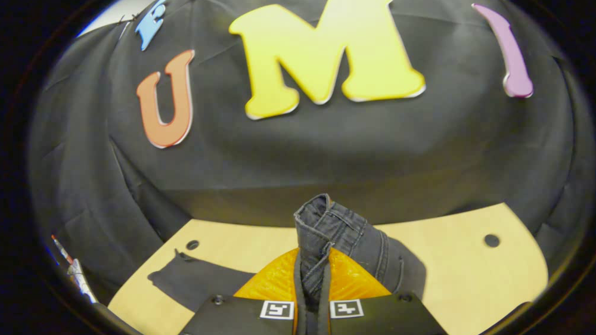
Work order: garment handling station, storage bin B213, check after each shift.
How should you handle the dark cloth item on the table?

Grip it firmly and lift slowly.

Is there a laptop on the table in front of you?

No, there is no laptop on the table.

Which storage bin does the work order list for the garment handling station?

The work order lists storage bin B213.

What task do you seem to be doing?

You seem to be handling a dark garment on a table, perhaps to fold or straighten it.

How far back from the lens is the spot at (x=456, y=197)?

367 millimeters

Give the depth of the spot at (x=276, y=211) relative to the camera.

510 millimeters

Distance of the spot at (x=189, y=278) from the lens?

355 millimeters

